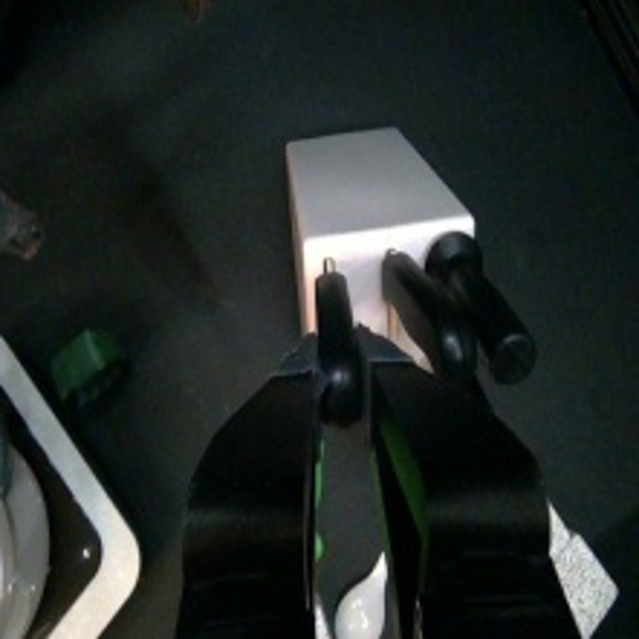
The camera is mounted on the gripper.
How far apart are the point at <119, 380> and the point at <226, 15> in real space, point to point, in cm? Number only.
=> 21.4
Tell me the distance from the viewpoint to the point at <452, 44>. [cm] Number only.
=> 33.8
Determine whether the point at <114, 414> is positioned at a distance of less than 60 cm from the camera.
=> yes
